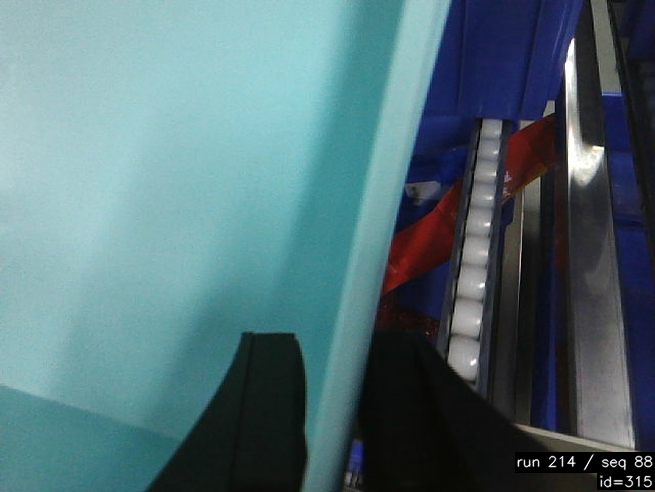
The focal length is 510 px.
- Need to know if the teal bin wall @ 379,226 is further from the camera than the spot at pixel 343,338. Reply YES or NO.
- YES
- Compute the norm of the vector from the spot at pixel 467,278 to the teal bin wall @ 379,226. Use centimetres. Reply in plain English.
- That's roughly 35.4 cm.
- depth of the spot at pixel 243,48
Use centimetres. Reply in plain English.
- I'd say 20.9 cm.
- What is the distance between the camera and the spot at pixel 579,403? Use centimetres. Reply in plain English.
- Approximately 33.8 cm.
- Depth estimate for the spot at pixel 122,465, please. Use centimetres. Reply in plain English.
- Maybe 17.6 cm.
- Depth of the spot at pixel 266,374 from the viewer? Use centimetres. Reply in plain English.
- Somewhere near 9.3 cm.
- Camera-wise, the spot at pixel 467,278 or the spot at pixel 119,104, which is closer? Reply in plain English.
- It looks like the spot at pixel 119,104 is nearer.
